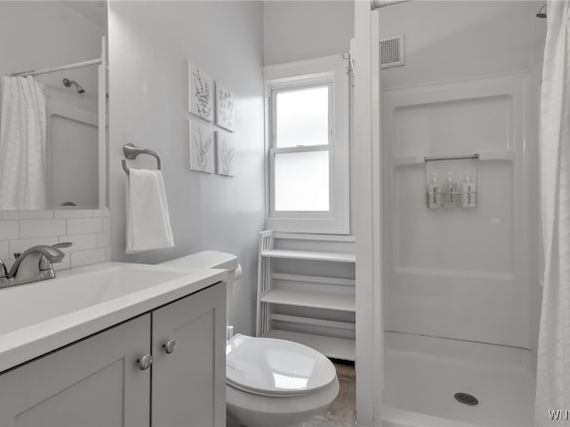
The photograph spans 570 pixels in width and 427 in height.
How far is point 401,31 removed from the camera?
211 centimetres

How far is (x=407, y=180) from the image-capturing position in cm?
209

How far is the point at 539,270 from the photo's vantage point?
1.72 m

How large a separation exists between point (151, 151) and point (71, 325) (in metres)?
0.85

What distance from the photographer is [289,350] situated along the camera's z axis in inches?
52.3

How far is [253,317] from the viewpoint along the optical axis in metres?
2.20

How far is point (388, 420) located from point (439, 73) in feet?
6.54

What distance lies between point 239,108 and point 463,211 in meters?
1.58

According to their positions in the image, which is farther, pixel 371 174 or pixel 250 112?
pixel 250 112

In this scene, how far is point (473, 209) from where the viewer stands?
1.95 metres

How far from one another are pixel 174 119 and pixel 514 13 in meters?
2.07

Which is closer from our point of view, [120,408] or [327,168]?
[120,408]

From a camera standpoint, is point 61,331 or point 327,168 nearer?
point 61,331

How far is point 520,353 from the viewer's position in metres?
1.81

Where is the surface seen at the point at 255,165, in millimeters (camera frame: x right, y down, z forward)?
(-213, -344, 2261)

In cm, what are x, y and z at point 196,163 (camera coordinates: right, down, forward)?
(-44, -25, 157)

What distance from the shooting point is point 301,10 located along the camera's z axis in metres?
2.36

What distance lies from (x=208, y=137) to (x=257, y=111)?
757 millimetres

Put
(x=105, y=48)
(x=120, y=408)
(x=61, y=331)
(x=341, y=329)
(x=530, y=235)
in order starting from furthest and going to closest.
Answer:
(x=341, y=329) > (x=530, y=235) > (x=105, y=48) > (x=120, y=408) > (x=61, y=331)

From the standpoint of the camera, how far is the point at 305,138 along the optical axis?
2.42 metres

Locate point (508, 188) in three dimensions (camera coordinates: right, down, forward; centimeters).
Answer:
(135, -15, 189)

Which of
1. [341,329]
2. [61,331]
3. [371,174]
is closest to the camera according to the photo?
[61,331]

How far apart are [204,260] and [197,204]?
356 mm
